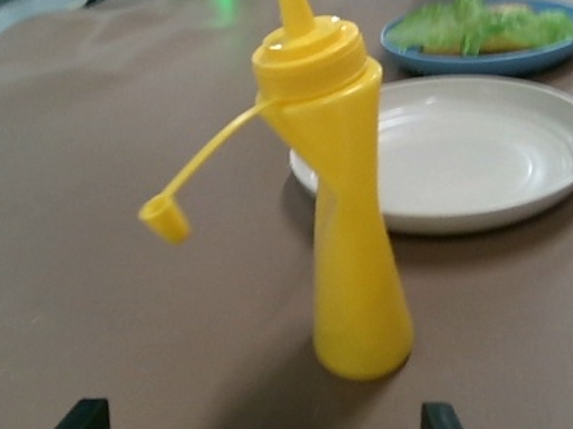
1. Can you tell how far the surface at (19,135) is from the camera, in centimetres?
58.9 cm
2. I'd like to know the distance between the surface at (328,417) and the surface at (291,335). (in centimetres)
5.4 cm
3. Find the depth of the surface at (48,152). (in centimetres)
53.9 cm
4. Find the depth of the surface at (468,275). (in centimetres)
30.6 cm
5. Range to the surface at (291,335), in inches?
11.5 in
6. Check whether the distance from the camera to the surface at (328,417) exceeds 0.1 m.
yep
